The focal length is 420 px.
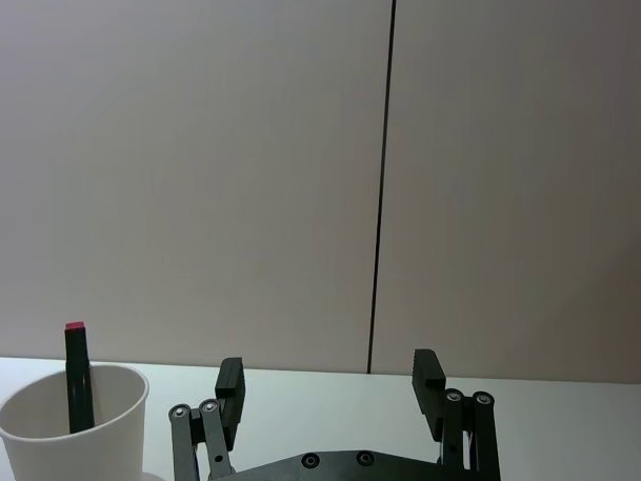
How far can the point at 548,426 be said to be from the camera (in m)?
0.44

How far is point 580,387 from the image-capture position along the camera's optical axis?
0.51 m

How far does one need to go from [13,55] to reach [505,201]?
1.862ft

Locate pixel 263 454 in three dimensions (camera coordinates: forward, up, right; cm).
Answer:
(39.0, -20.4, -5.4)

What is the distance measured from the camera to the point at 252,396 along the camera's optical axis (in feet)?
1.57

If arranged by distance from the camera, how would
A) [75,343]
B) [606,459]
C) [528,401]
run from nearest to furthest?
[75,343] < [606,459] < [528,401]

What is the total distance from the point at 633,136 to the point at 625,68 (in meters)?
0.07

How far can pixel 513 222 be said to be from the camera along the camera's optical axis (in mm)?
475

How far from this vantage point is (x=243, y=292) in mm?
514

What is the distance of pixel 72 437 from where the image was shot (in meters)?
0.23

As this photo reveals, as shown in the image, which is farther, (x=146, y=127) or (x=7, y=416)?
(x=146, y=127)

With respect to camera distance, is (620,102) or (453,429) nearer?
(453,429)

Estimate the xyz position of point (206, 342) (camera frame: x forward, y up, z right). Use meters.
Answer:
(0.533, -0.132, -0.147)

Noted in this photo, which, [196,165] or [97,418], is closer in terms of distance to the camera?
[97,418]

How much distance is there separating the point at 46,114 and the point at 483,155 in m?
0.49

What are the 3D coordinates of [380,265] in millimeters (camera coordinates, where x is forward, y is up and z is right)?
(498, -30, 72)

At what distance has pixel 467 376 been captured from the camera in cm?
52.9

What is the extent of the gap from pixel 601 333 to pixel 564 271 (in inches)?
3.85

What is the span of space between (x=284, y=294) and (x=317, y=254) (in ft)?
0.22

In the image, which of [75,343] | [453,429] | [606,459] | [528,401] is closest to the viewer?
[453,429]

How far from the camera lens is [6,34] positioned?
44.3 cm

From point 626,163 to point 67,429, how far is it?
58.5 cm

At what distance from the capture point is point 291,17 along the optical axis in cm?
43.4
